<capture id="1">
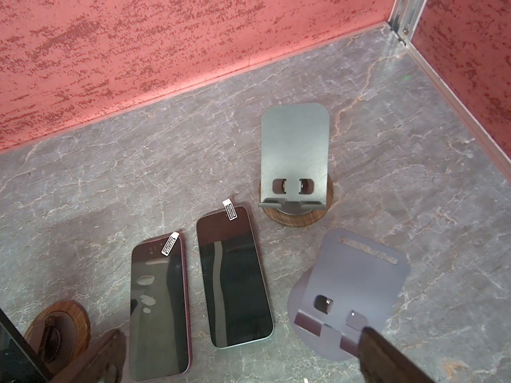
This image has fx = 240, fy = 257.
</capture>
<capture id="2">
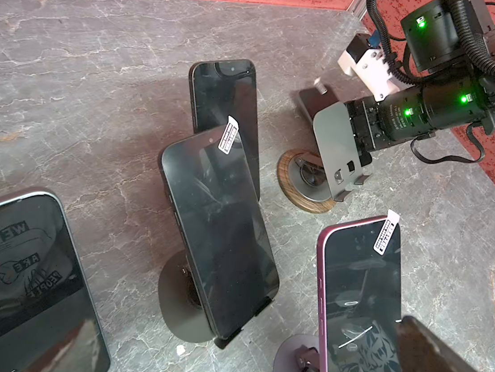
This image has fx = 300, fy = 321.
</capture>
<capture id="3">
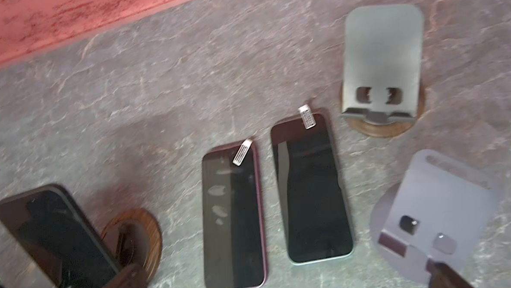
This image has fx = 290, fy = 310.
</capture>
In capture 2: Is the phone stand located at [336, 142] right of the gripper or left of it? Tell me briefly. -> Right for the phone stand located at [336, 142].
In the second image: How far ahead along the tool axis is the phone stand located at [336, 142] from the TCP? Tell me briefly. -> Close to 0.28 metres.
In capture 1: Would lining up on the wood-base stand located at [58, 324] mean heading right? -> no
